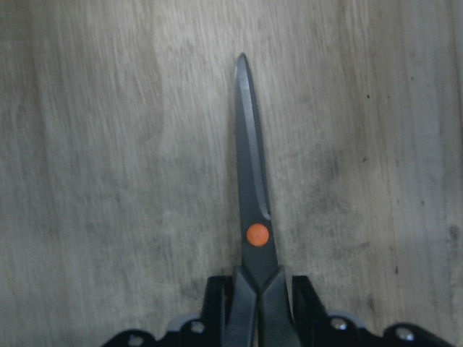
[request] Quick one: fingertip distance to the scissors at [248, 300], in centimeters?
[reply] approx. 1.3 cm
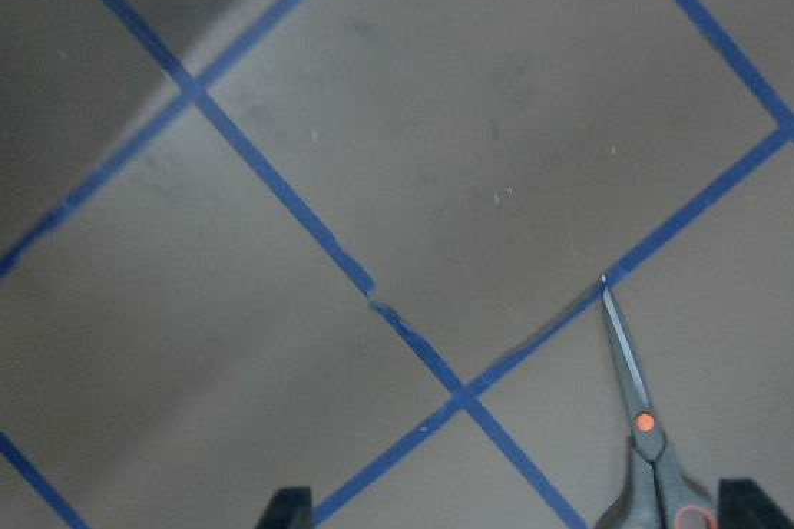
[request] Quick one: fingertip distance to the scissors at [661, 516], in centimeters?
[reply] approx. 26.9 cm
